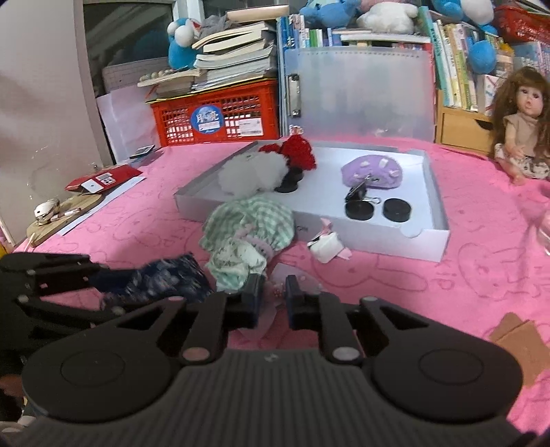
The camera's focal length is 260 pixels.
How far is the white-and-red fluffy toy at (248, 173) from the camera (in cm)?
36.3
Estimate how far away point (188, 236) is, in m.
0.280
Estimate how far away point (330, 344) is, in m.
0.061
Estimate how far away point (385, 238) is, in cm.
20.5
